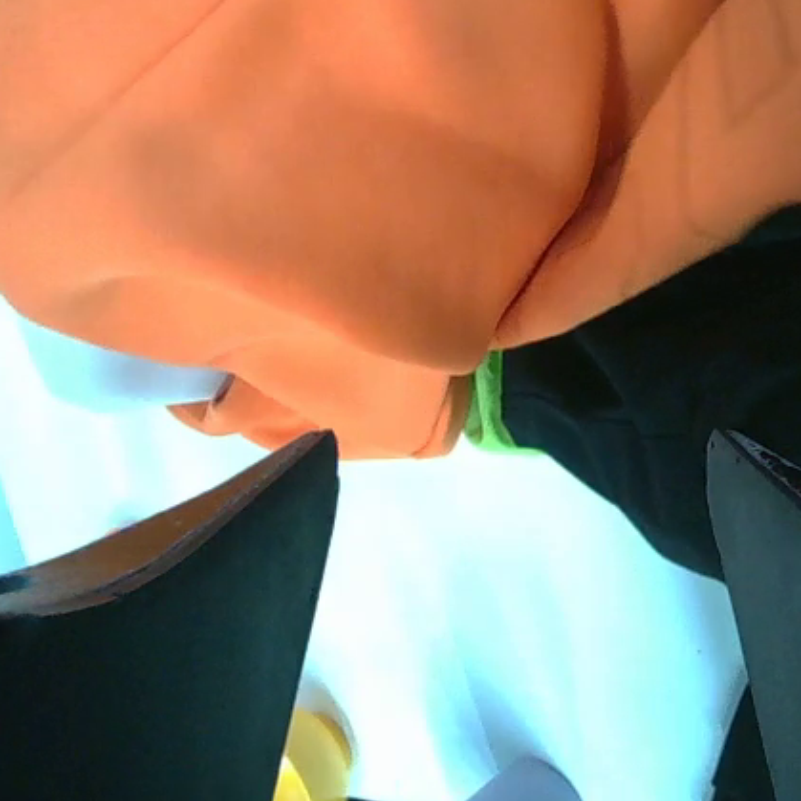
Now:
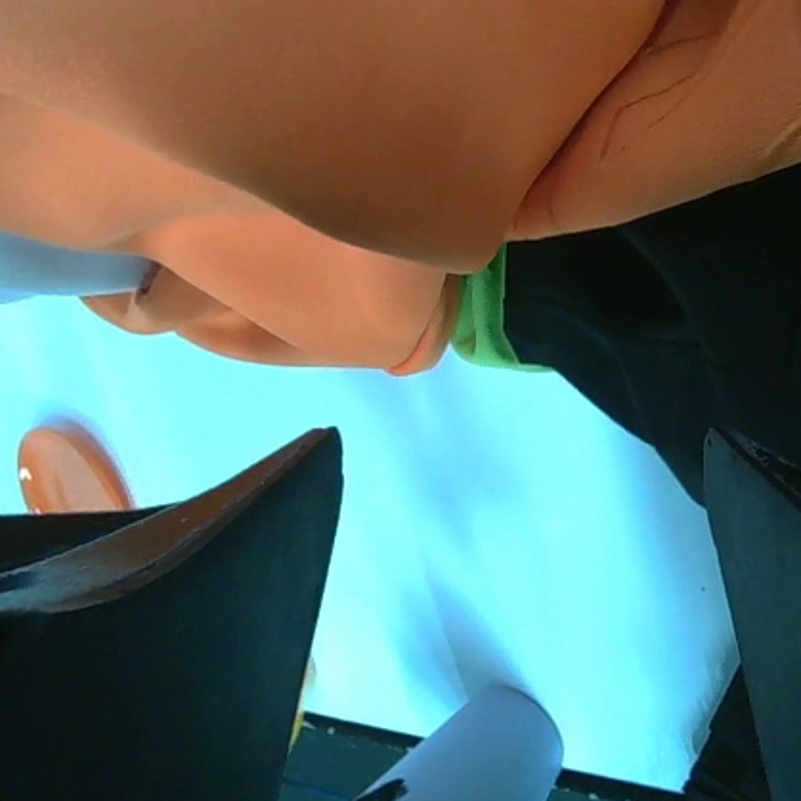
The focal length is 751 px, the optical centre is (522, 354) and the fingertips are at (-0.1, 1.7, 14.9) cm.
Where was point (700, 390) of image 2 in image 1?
[644, 462]
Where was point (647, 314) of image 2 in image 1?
[597, 401]
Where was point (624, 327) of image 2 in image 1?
[583, 411]
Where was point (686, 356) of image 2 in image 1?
[625, 431]
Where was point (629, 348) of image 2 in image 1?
[589, 428]
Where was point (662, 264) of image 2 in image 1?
[603, 364]
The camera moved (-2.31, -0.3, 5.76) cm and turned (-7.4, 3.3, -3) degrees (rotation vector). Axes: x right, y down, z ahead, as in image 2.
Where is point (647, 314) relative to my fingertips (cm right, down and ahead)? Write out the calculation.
Match in image 1: (597, 401)
Lens distortion: small
With the camera's turn undone = (597, 401) rotated by (7.4, -3.3, 3) degrees = (553, 307)
Parallax in x = 553 - 647 = -94 px
Pixels from centre = 553 - 522 = 31 px
Depth = (focal length * move right - pixels from centre * move ahead) / parallax = (751 * (-2.31) - 31 * 5.76) / (-94) = (-1734.81 - 178.56) / (-94) = -1913.37 / (-94) = 20.4 cm
Right of the camera = (x - centre x) * depth / focal length = (647 - 522) * 20.4 / 751 = 3.4 cm
Down from the camera = (y - centre y) * depth / focal length = (314 - 354) * 20.4 / 751 = -1.1 cm
Offset = (right, down, depth) - fingertips = (3.4, -1.1, 20.4) - (-0.1, 1.7, 14.9) = (3.5, -2.8, 5.5) cm
Between the fingers? no
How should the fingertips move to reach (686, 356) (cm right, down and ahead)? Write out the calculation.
Match in image 1: (625, 431)
Lens distortion: small
With the camera's turn undone = (625, 431) rotated by (7.4, -3.3, 3) degrees = (579, 338)
Parallax in x = 579 - 686 = -107 px
Pixels from centre = 579 - 522 = 57 px
Depth = (focal length * move right - pixels from centre * move ahead) / parallax = (751 * (-2.31) - 57 * 5.76) / (-107) = (-1734.81 - 328.32) / (-107) = -2063.13 / (-107) = 19.3 cm
Right of the camera = (x - centre x) * depth / focal length = (686 - 522) * 19.3 / 751 = 4.2 cm
Down from the camera = (y - centre y) * depth / focal length = (356 - 354) * 19.3 / 751 = 0.1 cm
Offset = (right, down, depth) - fingertips = (4.2, 0.1, 19.3) - (-0.1, 1.7, 14.9) = (4.3, -1.6, 4.4) cm
Between the fingers? no
